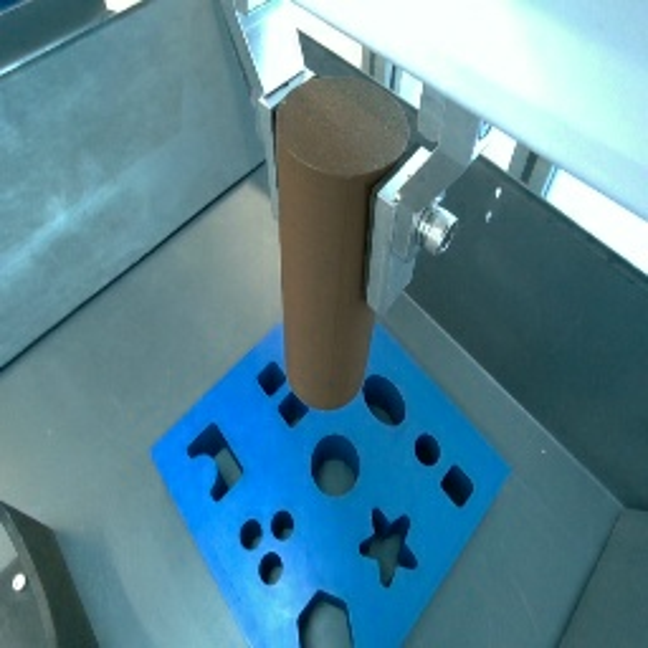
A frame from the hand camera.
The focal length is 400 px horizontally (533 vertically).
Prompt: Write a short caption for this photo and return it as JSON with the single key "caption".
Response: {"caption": "A gripper holds a brown cylinder above a blue board with cut-out shapes."}

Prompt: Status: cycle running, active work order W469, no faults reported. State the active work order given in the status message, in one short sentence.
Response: The active work order is W469.

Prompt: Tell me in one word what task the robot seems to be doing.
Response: Insertion

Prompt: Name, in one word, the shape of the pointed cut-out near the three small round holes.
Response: Star

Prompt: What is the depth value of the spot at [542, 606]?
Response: 339 millimetres

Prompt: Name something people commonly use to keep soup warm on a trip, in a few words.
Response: A vacuum flask

